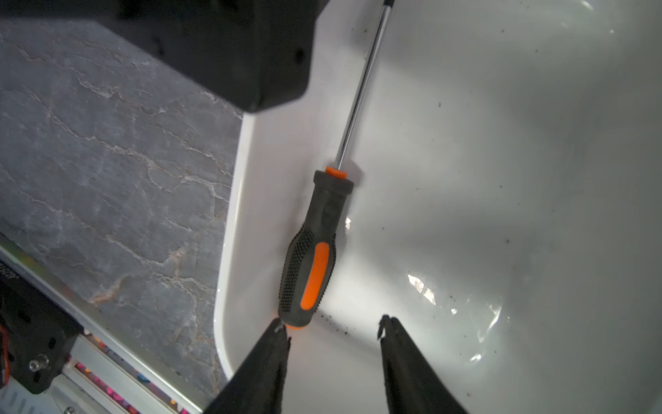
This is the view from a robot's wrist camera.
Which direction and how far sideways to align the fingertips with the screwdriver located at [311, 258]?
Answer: Left: 1.3 cm.
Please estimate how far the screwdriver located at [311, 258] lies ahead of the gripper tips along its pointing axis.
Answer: Around 4.5 cm.
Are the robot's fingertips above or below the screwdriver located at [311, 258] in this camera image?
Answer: Below.
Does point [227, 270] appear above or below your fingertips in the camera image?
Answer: Above.
